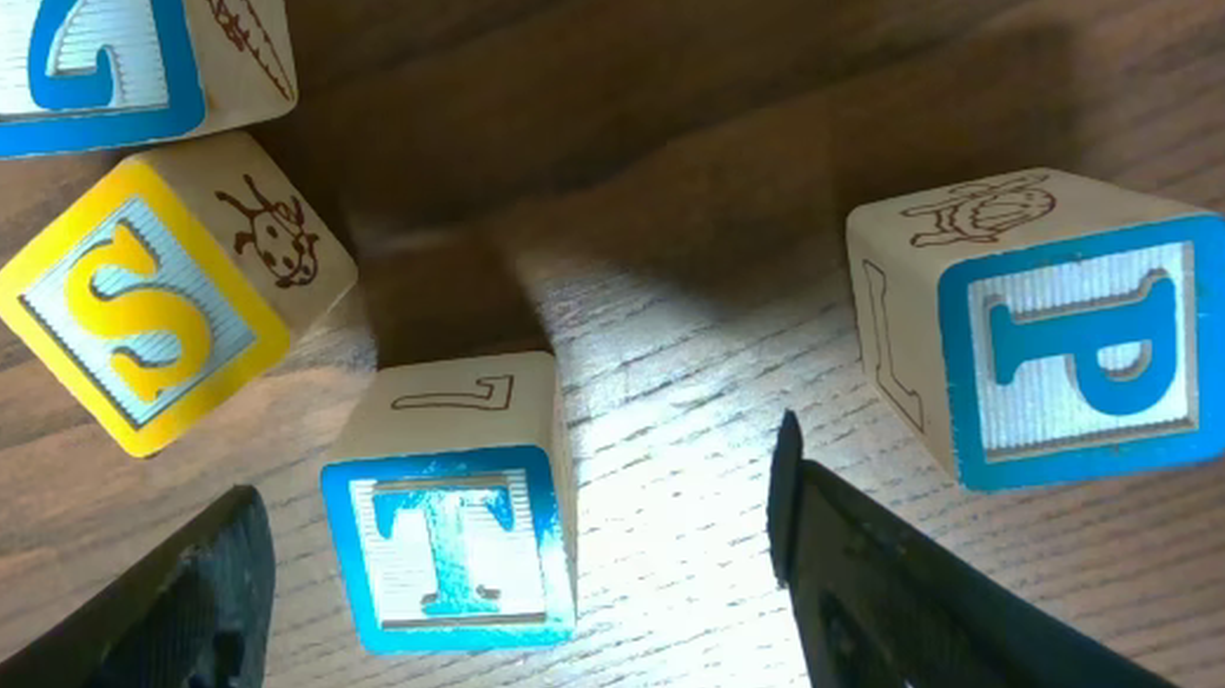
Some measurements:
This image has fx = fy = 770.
Query: To start with the rightmost of the two items in the image, which should the arm pick up, the block at pixel x=1042, y=279 or the cube at pixel x=189, y=267?
1: the cube
2: the block
Result: 2
Query: If the camera were pointing due south, would the block at pixel x=1042, y=279 be east or west of the cube at pixel x=189, y=267?
1: west
2: east
Result: 1
